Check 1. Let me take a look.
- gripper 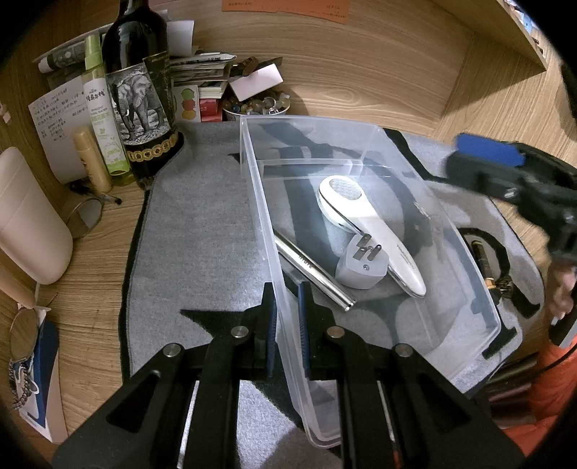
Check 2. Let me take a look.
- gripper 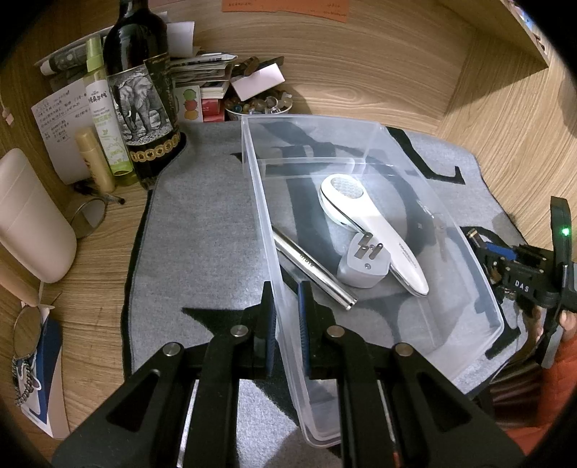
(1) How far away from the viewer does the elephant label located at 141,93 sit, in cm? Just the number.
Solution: 14.2
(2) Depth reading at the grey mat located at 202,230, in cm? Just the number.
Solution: 20.3
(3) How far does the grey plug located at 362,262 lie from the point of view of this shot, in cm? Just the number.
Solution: 16.7
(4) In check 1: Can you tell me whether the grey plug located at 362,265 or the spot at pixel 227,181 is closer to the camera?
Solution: grey plug located at 362,265
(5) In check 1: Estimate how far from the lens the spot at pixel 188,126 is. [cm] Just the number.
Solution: 25.2
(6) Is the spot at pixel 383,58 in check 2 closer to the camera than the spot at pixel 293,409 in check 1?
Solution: Nope.
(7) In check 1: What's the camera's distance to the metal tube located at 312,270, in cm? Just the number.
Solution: 17.8
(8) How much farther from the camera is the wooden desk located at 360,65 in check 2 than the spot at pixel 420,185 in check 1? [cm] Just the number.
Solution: 13.1
